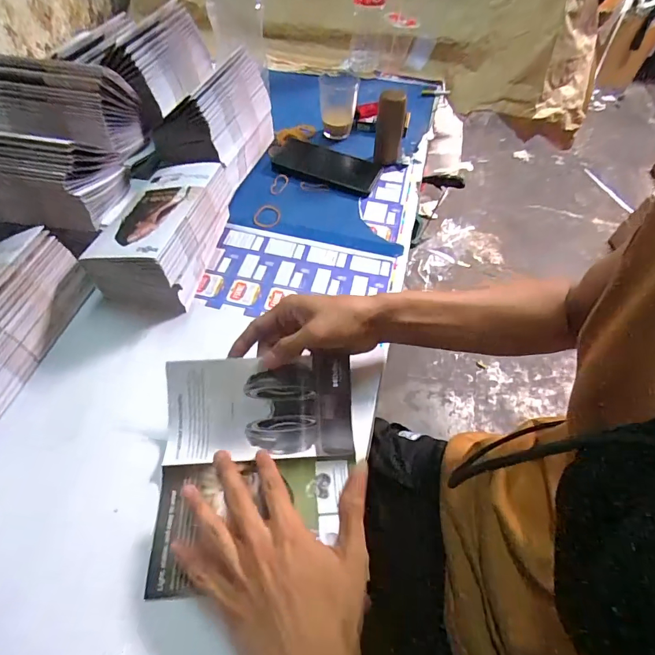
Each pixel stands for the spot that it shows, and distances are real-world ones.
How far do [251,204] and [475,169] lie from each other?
1710 mm

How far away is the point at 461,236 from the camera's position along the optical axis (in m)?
1.684

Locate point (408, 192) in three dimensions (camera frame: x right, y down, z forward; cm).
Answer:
(12.3, -20.7, 61.4)

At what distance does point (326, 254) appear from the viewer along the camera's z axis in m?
0.550

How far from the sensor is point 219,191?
504 millimetres

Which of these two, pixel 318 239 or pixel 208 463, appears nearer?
pixel 208 463

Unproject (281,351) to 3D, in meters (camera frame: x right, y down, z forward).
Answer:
(-0.044, 0.022, 0.385)

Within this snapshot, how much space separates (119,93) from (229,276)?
0.272m

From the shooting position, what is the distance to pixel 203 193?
468 millimetres

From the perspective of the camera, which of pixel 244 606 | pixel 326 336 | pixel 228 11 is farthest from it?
pixel 228 11

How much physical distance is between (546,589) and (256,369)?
326 mm

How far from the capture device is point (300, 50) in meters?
0.868

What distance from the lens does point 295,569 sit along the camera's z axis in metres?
0.288

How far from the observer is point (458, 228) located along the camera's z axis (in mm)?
1717

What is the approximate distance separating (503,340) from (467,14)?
74.1 cm

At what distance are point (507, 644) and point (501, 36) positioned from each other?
38.13 inches

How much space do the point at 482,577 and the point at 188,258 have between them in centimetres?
45.0

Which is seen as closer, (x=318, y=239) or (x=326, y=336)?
(x=326, y=336)

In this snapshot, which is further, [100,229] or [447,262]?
[447,262]

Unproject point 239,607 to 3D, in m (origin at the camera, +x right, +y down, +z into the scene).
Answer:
(-0.060, 0.190, 0.289)

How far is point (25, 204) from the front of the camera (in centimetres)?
45.0

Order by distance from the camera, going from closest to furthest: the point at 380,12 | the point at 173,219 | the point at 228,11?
1. the point at 173,219
2. the point at 228,11
3. the point at 380,12

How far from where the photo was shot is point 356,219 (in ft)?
1.918
